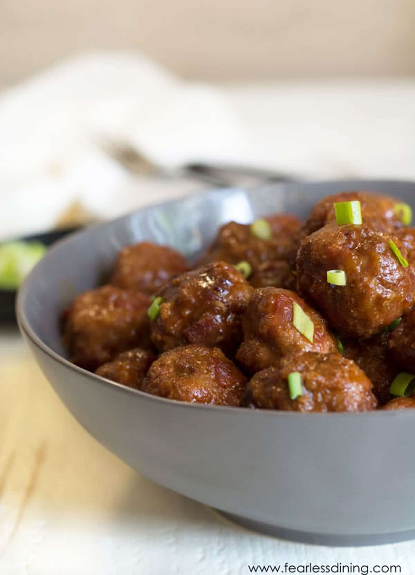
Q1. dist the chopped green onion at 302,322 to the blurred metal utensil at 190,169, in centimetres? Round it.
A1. 40 centimetres

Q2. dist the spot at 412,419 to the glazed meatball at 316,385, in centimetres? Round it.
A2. 3 centimetres

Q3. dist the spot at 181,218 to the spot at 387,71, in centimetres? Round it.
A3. 53 centimetres

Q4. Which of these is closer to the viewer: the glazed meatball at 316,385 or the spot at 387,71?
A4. The glazed meatball at 316,385

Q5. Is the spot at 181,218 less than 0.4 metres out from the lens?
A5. No

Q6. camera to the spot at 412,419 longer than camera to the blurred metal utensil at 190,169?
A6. No

